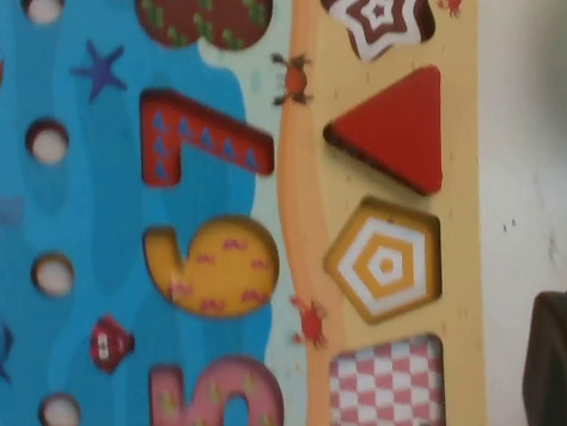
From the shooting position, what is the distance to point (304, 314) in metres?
0.215

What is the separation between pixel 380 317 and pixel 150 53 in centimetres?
10.2

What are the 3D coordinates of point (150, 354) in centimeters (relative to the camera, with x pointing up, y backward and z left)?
(-4.1, -21.6, 3.9)

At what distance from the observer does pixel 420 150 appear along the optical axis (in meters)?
0.204

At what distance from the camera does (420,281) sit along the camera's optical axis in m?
0.215

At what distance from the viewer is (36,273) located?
0.704 feet

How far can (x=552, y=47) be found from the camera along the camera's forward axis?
0.704 feet

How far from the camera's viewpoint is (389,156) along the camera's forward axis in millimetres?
204

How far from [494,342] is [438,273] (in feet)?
0.093

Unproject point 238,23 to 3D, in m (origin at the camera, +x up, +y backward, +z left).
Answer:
(0.055, -0.211, 0.013)

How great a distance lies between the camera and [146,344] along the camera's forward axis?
8.47 inches

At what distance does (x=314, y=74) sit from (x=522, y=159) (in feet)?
0.223

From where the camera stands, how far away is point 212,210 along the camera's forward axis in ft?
0.696

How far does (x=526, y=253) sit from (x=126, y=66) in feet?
0.428

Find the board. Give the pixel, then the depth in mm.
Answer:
(104, 195), 212 mm
